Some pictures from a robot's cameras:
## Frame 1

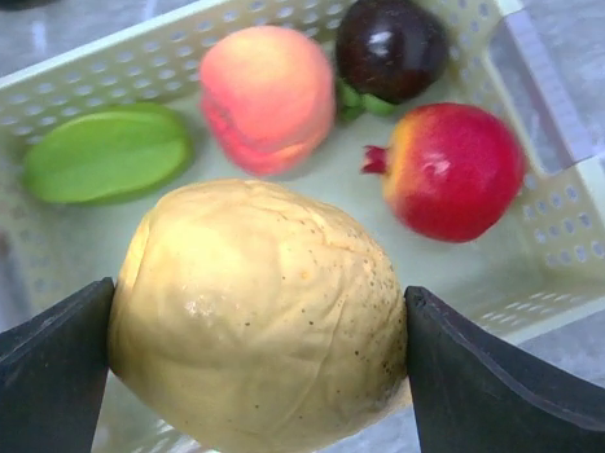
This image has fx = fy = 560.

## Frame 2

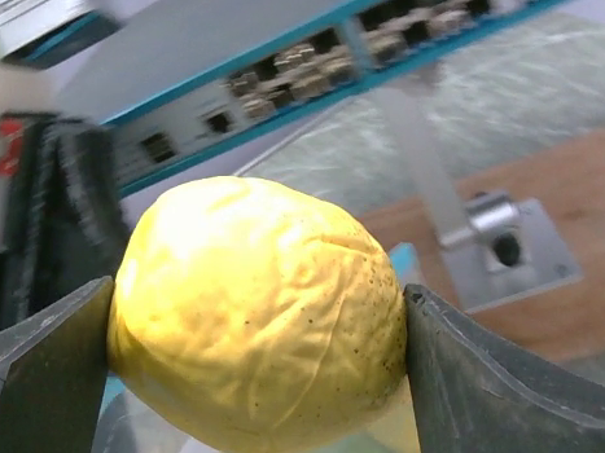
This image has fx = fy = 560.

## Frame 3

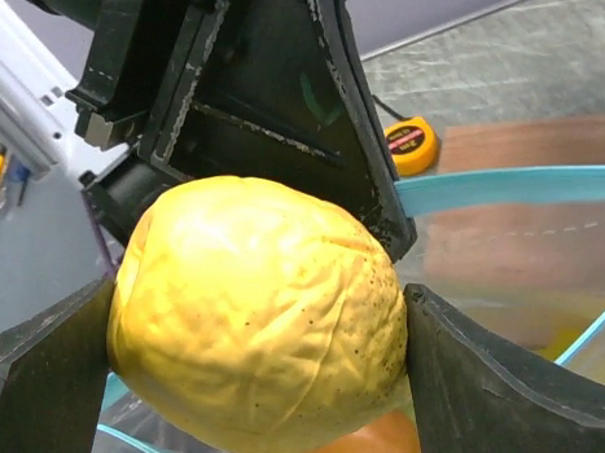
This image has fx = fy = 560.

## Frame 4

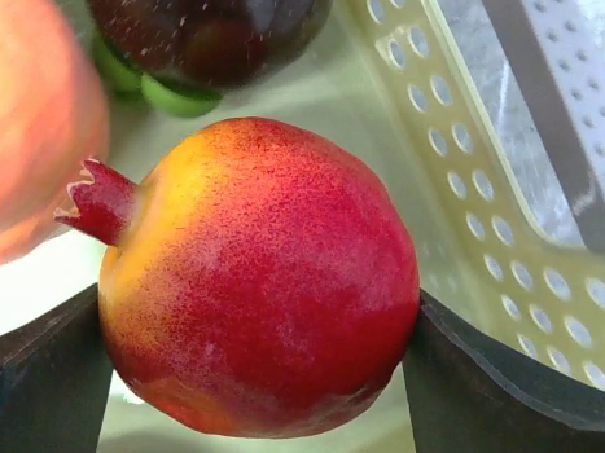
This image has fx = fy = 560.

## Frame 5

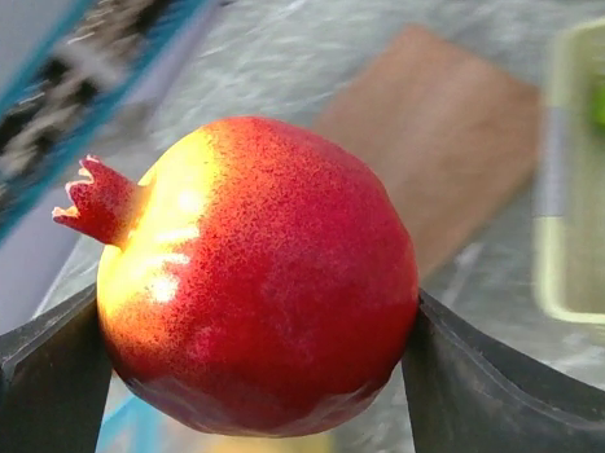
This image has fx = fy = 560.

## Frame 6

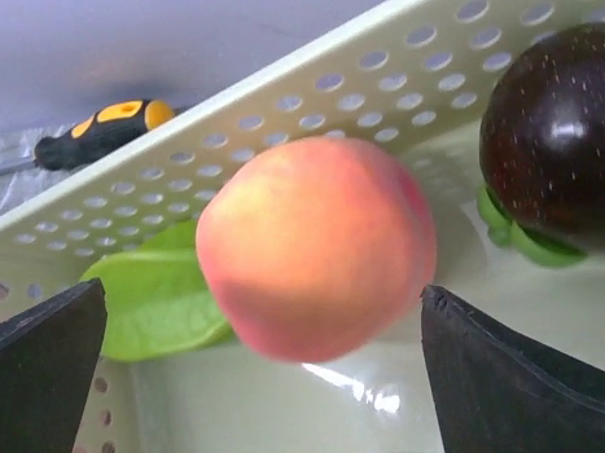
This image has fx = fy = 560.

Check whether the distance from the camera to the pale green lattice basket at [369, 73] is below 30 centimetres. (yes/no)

Yes

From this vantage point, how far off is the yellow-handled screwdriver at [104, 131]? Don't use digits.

Twenty-eight centimetres

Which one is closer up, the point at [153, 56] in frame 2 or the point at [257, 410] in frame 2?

The point at [257, 410] in frame 2

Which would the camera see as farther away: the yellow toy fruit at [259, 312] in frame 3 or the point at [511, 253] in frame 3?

The point at [511, 253] in frame 3

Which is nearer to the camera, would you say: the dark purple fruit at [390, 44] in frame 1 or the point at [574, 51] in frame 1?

The dark purple fruit at [390, 44] in frame 1

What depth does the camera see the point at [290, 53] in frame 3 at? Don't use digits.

Fifteen centimetres

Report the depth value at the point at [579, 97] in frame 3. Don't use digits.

Fifty-two centimetres

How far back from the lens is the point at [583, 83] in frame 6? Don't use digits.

Fourteen centimetres

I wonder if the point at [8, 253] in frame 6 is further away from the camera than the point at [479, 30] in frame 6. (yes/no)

Yes

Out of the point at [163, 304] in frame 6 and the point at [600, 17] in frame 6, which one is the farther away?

The point at [163, 304] in frame 6

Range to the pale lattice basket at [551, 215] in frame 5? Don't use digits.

Thirty-four centimetres

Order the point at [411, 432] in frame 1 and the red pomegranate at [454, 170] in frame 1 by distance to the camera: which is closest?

The red pomegranate at [454, 170] in frame 1

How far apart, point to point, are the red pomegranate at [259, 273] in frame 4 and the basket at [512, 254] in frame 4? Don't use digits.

Ten centimetres

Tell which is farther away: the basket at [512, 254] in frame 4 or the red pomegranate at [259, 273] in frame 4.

The basket

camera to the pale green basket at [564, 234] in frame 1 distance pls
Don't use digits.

Twenty-nine centimetres

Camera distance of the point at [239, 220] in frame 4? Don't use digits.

Ten centimetres

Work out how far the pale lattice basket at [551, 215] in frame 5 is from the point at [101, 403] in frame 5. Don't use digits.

Twenty-nine centimetres

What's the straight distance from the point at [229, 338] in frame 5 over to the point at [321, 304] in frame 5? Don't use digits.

Two centimetres

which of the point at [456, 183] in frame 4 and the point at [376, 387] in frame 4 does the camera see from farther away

The point at [456, 183] in frame 4

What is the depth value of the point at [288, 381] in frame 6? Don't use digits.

Twenty-four centimetres

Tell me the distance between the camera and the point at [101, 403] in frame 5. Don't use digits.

Thirteen centimetres

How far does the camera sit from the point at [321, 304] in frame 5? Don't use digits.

Ten centimetres

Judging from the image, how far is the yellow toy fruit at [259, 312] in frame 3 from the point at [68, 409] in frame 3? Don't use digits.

Four centimetres

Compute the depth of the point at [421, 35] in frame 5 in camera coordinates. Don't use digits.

Fifty-six centimetres

